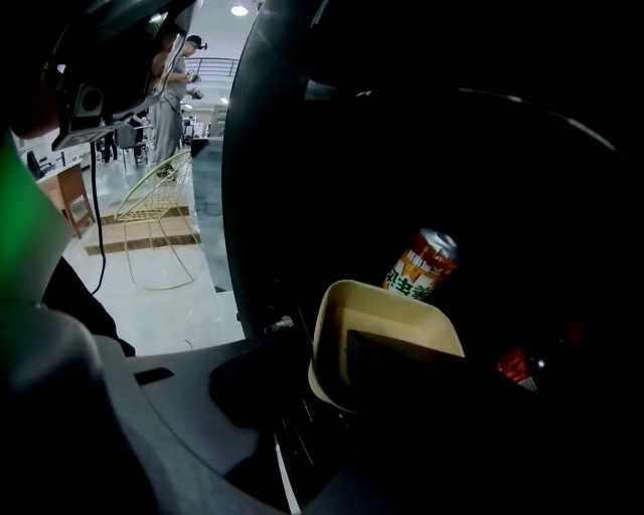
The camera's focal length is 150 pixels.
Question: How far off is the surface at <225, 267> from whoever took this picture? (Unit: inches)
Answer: 28.9 in

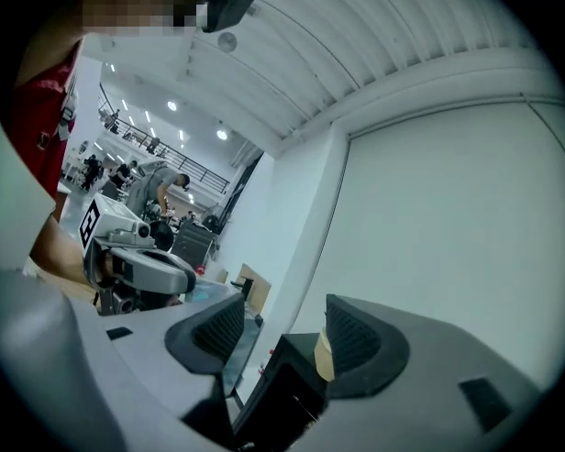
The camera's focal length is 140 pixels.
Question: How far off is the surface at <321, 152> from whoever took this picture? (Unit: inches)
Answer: 49.8 in

